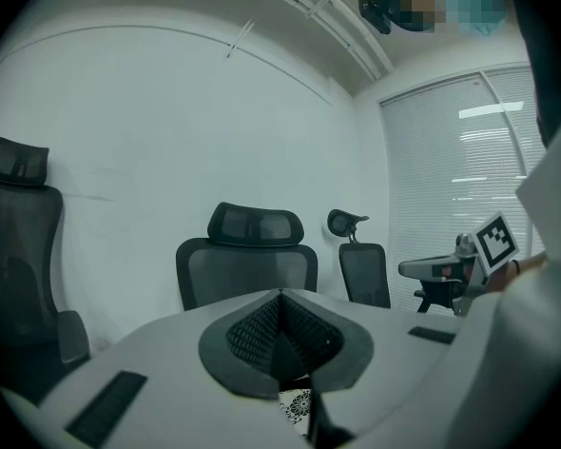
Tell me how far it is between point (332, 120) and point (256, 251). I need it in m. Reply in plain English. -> Somewhere around 1.164 m.
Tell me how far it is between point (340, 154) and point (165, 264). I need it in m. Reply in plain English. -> Somewhere around 1.277 m.
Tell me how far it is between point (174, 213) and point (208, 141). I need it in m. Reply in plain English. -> Somewhere around 0.330 m.
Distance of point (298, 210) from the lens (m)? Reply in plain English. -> 0.787 m.
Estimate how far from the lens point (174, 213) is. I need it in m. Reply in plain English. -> Point (174, 213) sits about 0.464 m away.
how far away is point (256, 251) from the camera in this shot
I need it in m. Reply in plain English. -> Its depth is about 0.498 m.
